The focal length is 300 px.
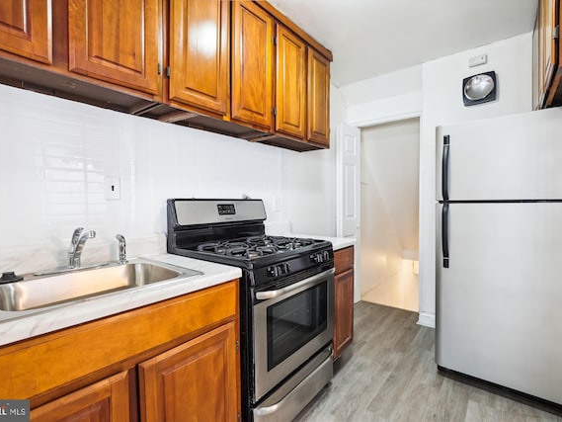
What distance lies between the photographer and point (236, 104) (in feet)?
5.54

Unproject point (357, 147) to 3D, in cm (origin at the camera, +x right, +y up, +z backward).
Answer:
(89, 74, -346)

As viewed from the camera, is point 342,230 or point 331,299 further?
point 342,230

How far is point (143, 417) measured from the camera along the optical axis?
98cm

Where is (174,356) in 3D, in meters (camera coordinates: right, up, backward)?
(-0.39, -0.52, -1.06)

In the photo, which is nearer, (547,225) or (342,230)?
(547,225)

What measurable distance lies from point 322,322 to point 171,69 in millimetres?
1627

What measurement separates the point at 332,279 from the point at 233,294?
82 centimetres

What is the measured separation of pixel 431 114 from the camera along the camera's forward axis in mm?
2852

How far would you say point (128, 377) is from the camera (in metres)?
0.95

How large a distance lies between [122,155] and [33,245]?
0.57 m

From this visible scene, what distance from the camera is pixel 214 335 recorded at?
121 cm

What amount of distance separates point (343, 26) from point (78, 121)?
189 centimetres

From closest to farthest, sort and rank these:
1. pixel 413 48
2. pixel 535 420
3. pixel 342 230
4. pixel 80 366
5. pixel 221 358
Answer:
pixel 80 366
pixel 221 358
pixel 535 420
pixel 413 48
pixel 342 230

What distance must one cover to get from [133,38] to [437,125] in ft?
8.56

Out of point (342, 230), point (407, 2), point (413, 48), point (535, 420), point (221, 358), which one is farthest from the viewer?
point (342, 230)

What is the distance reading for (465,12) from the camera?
208 cm

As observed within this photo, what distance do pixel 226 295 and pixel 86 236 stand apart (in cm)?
66

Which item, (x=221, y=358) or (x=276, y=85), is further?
(x=276, y=85)

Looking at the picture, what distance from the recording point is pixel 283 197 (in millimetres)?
2637

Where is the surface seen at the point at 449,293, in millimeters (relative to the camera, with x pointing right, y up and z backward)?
(1154, -561, -2037)

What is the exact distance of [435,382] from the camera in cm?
201

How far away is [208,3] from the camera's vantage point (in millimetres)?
1524
